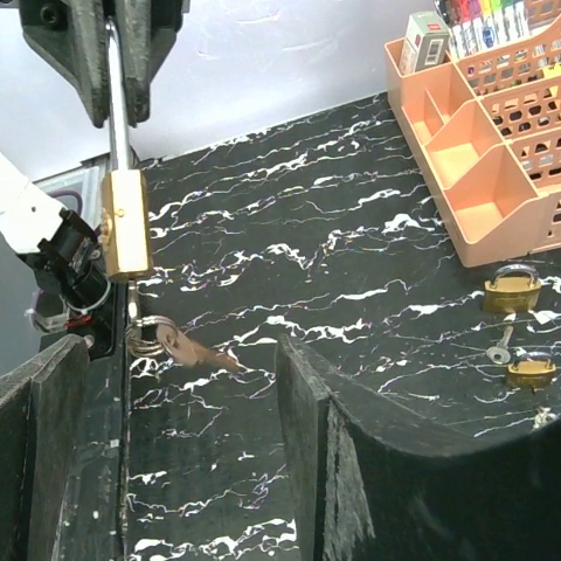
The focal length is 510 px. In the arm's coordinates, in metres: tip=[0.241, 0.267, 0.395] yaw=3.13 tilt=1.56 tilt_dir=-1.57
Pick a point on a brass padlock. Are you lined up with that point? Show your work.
Brass padlock: pixel (125, 222)
Going straight down, the gripper lands at: (179, 345)
Offset right in the picture ~ 0.001 m
Offset up in the picture ~ 0.010 m
Picture right, in the arm's axes = (cos(yaw), sin(yaw)) = (cos(3.13), sin(3.13)) = (-1.000, 0.012)
Picture up, in the arm's axes = (-sin(yaw), cos(yaw)) = (-0.012, -1.000)
Move = offset right * picture right + offset up * picture up = 0.001 * (-1.000, 0.012) + 0.010 * (-0.012, -1.000) = (-0.001, -0.010) m
New position = tip + move = (0.241, 0.267) + (-0.001, -0.010) = (0.240, 0.257) m
Length of the move = sqrt((-0.001)**2 + (-0.010)**2) = 0.010 m
Lined up (within 0.02 m)? 0.010 < 0.02, so yes
